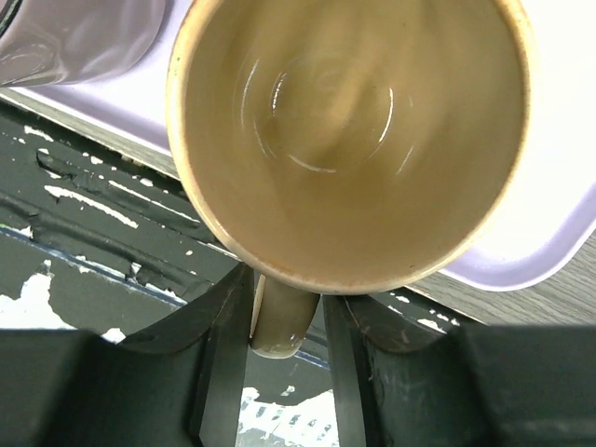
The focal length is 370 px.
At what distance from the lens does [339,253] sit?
0.382ft

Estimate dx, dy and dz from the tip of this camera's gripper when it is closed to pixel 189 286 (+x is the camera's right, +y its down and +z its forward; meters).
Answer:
(-0.056, 0.015, 0.055)

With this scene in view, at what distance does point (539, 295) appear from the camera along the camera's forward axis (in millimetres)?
197

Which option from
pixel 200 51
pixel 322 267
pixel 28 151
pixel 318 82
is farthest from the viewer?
pixel 28 151

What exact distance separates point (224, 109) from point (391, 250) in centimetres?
6.9

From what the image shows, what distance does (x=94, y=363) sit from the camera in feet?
0.118

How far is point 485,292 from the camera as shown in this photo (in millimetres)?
198

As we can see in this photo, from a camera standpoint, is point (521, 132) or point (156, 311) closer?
point (521, 132)

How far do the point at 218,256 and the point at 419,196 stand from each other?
0.373ft

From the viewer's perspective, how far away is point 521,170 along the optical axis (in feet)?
0.291

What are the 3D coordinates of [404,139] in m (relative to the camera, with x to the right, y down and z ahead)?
(0.044, -0.035, 0.144)

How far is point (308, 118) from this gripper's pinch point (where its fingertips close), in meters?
0.066

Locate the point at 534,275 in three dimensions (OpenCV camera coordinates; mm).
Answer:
(120, 24, 181)

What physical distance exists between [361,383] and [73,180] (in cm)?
18.3

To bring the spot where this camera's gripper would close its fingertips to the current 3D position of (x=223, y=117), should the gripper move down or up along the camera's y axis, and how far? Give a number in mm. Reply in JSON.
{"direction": "up", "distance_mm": 53}

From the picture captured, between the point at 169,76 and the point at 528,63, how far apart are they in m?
0.079

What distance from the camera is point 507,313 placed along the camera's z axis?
7.96 inches

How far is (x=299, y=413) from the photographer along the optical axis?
0.232m

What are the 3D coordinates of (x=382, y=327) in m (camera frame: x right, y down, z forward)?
(0.020, 0.022, 0.082)

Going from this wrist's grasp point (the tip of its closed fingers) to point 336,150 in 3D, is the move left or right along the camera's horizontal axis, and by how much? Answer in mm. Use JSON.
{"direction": "right", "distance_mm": 21}

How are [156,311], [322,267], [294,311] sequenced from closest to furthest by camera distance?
[322,267], [294,311], [156,311]

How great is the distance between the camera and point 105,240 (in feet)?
0.644

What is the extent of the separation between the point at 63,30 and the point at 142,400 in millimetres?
107

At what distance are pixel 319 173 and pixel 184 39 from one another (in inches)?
3.53

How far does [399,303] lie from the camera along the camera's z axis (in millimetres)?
203

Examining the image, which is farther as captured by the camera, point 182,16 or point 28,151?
point 28,151
